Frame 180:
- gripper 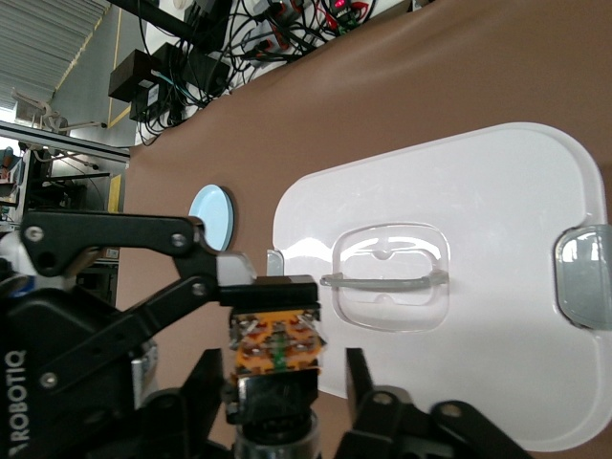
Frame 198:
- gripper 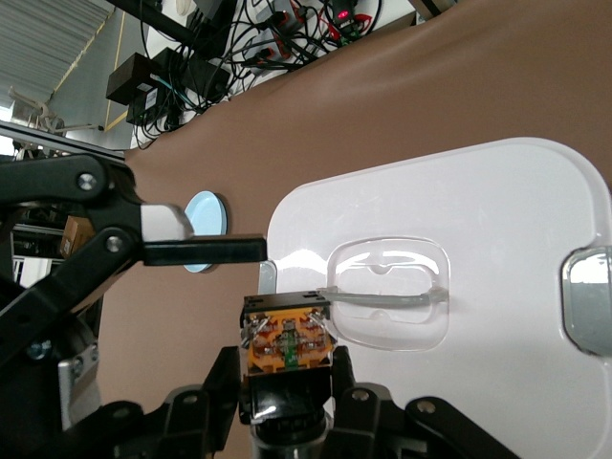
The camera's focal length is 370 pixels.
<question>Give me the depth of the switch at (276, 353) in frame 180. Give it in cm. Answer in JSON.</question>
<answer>{"result_cm": 13.1}</answer>
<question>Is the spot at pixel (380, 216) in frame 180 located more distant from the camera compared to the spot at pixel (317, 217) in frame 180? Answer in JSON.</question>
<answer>{"result": false}</answer>
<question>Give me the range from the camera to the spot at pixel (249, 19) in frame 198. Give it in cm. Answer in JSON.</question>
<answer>{"result_cm": 79.4}</answer>
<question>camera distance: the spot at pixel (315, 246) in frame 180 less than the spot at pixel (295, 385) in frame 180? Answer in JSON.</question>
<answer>{"result": false}</answer>
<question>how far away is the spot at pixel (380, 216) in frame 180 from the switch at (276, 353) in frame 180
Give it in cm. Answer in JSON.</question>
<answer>{"result_cm": 24.3}</answer>
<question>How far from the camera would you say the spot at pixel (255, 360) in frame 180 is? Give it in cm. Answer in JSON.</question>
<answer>{"result_cm": 13.0}</answer>
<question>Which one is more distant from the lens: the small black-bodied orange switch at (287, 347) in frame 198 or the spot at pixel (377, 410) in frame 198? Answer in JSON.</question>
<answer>{"result": "small black-bodied orange switch at (287, 347) in frame 198"}</answer>
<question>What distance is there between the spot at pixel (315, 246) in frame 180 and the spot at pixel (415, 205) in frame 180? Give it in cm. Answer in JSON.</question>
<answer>{"result_cm": 12.6}</answer>
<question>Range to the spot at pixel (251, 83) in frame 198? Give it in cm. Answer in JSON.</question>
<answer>{"result_cm": 80.6}</answer>
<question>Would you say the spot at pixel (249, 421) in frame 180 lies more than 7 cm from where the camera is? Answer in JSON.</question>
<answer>{"result": true}</answer>
